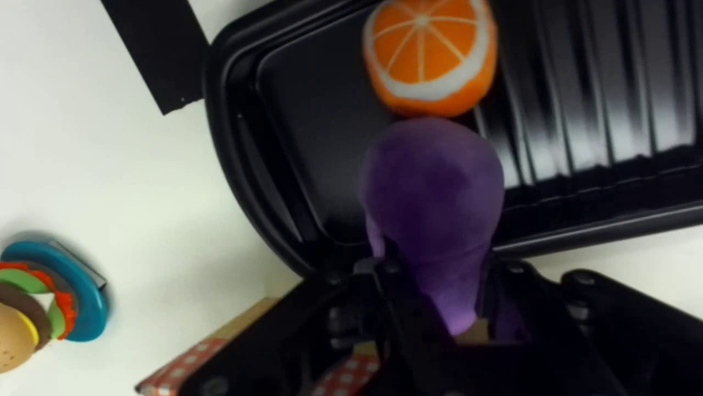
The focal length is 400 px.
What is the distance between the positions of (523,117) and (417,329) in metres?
0.14

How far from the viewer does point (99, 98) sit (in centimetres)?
24.8

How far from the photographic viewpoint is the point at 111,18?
0.22m

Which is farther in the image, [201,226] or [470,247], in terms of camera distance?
[201,226]

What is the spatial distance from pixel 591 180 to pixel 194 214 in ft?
0.78

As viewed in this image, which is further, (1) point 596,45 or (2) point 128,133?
(2) point 128,133

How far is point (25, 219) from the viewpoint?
0.31 meters

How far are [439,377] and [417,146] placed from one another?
0.09 m

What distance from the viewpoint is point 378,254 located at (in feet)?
0.51

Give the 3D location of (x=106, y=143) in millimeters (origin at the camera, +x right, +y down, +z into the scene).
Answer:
(-160, -36, 261)

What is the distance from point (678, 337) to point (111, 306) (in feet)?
1.20

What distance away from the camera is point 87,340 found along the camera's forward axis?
0.34 meters

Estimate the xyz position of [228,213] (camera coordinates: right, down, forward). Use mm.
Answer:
(-82, 9, 266)

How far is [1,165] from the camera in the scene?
289 millimetres

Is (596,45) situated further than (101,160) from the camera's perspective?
No

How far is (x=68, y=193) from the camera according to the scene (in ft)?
0.94

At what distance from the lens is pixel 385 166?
0.15 metres

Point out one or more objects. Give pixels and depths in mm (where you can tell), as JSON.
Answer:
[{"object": "orange-slice toy", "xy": [430, 60], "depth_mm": 149}, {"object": "basket", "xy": [193, 359]}, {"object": "black tray", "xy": [324, 121], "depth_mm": 220}, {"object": "purple toy", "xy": [434, 186], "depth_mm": 139}]
